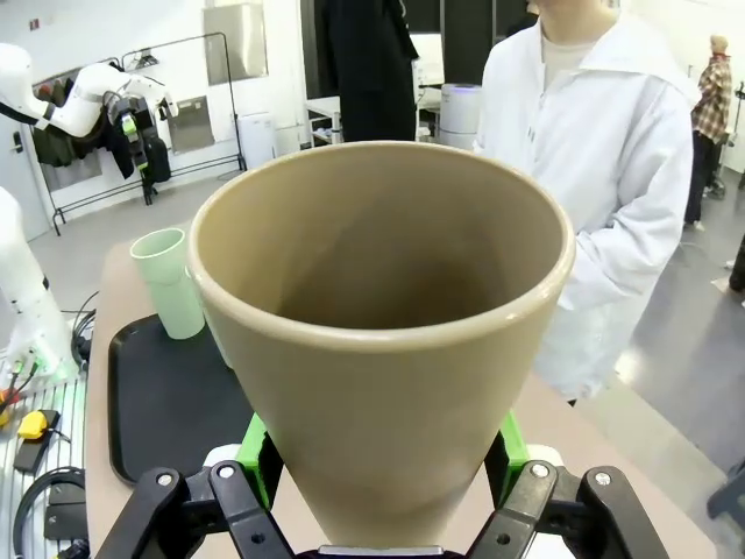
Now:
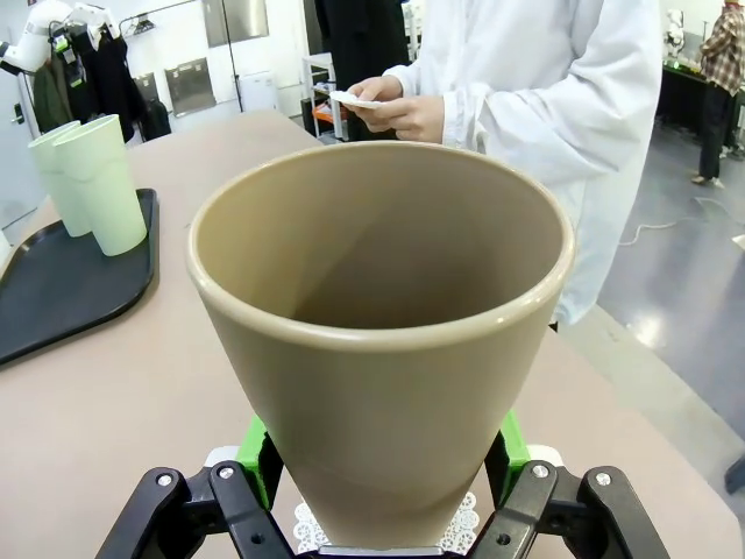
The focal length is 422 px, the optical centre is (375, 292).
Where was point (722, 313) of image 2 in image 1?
[702, 357]
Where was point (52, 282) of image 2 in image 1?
[181, 393]
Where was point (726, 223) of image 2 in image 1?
[705, 265]
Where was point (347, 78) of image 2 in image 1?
[353, 132]
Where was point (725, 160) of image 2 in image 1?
[706, 200]
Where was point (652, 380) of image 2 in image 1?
[640, 422]
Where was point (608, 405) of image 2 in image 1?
[639, 484]
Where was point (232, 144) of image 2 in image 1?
hidden
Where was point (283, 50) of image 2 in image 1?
[281, 90]
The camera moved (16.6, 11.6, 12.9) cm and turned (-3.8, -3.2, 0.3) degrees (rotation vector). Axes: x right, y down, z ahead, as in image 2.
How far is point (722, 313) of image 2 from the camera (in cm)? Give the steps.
Match in image 1: (702, 357)
Lens distortion: too large to triangulate
Estimated depth ~ 148.3 cm
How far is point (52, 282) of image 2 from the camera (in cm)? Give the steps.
Match in image 1: (181, 393)
Lens distortion: too large to triangulate
Estimated depth ~ 41.7 cm
